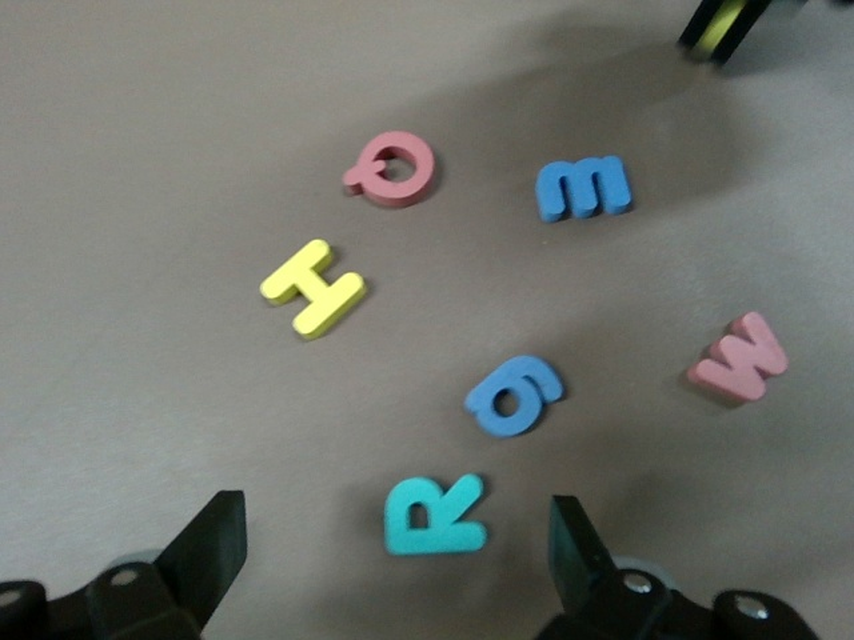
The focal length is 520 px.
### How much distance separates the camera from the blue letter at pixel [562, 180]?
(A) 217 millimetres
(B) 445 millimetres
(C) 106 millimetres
A

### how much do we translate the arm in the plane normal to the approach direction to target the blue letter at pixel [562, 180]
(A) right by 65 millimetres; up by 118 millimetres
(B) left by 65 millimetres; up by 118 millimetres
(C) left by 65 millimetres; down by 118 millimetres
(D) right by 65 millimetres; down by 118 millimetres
A

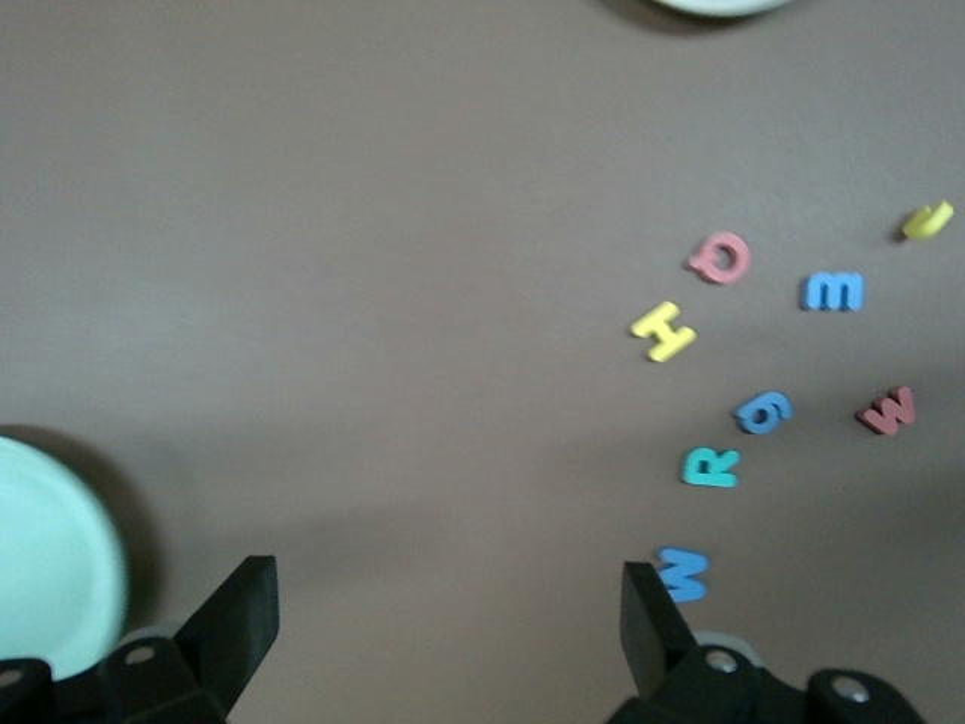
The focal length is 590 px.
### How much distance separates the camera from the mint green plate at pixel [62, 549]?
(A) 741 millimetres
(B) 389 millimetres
B

